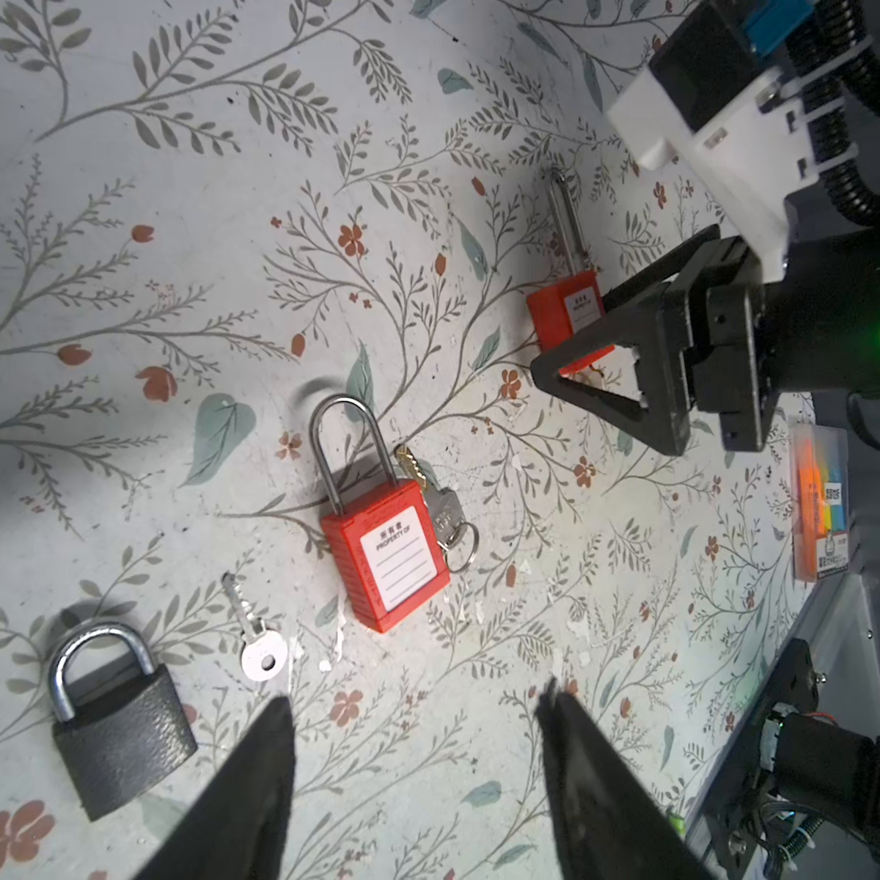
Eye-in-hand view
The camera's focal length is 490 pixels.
Question: Treating the image as a 2D array with row 0 at the bottom, is the grey padlock seen at (122,738) in a higher-numbered row than the red padlock seen at (382,539)?
Answer: No

Question: Suppose the grey padlock seen at (122,738) and a cup placed at the exact middle of the image trade positions. Which way does the grey padlock seen at (122,738) travel, left or right?
Answer: Right

Question: With only leftward moves allowed in the camera's view, which of the small key seen at (265,646) or the grey padlock seen at (122,738) should be moved to close the gap between them?
Answer: The small key

